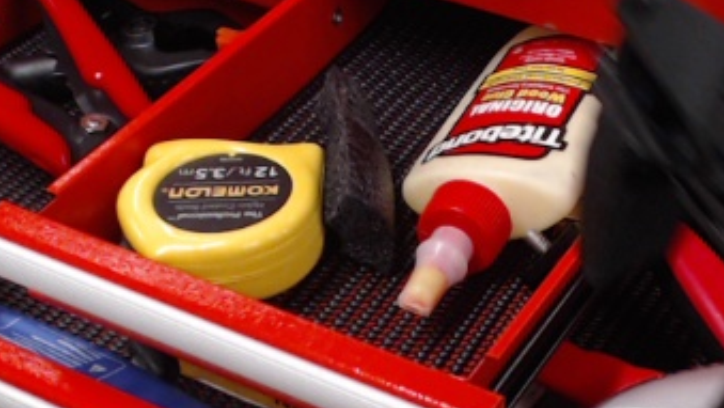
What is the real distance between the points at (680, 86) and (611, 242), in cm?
6.2
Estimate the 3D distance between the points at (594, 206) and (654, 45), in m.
0.042
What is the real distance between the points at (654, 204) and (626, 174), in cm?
2.3
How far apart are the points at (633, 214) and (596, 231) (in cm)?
1.1
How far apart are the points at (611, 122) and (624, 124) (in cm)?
0.3
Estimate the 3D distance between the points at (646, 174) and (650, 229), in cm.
2.6
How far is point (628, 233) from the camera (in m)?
0.314
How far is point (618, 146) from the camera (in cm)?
27.4
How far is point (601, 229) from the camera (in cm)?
30.3
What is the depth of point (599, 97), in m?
0.272
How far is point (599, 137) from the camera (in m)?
0.277
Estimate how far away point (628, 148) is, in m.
0.275
